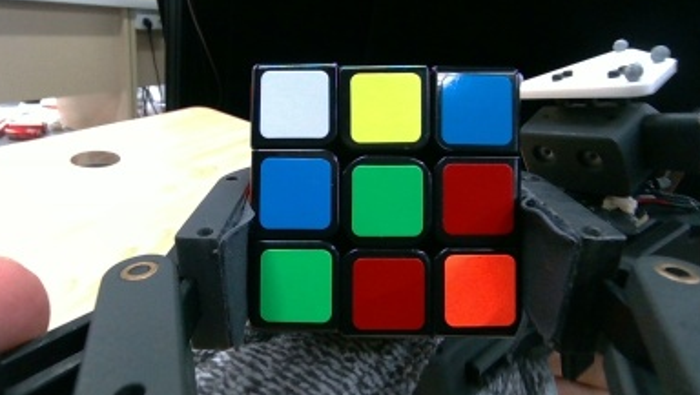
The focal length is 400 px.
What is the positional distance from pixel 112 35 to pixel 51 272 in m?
1.675

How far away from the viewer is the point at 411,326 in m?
0.092

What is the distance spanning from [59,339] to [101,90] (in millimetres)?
1910

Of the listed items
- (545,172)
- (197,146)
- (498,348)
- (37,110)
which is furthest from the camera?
(37,110)

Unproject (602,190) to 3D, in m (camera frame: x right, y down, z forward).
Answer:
(0.100, -0.003, 0.159)

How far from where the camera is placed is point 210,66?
1.414m

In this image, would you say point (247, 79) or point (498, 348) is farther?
point (247, 79)

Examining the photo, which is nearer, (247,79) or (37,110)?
(247,79)

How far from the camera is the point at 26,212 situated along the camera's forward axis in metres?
0.318

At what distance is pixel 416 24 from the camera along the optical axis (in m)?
1.071

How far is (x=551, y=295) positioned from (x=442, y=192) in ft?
0.099

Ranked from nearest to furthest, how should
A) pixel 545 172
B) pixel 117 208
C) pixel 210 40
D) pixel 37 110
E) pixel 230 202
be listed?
pixel 230 202 → pixel 545 172 → pixel 117 208 → pixel 210 40 → pixel 37 110

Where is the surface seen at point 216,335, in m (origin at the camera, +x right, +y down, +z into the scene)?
(-0.027, 0.028, 0.079)

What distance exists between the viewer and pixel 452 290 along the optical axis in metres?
0.092

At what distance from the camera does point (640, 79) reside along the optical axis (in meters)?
0.145

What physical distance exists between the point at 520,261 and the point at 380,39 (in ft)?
3.798

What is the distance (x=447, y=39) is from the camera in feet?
3.379

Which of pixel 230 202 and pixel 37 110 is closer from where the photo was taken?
pixel 230 202

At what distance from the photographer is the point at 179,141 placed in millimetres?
512

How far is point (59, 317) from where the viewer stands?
0.774 ft

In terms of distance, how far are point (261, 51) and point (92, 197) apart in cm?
110.4

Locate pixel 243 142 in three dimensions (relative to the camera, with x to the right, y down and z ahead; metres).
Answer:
(-0.149, -0.077, 0.545)

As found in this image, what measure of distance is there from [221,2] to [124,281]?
1503 millimetres
